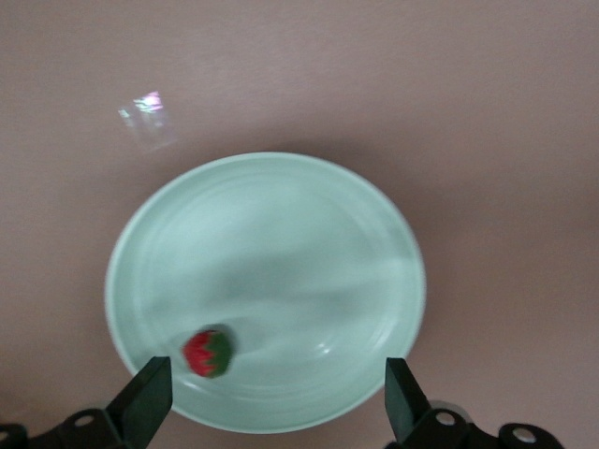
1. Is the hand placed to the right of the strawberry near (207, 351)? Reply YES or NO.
YES.
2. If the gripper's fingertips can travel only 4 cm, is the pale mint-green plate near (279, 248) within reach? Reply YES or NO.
NO.
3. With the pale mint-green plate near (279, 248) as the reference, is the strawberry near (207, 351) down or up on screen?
Down.
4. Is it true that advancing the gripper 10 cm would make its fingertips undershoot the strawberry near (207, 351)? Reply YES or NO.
NO.
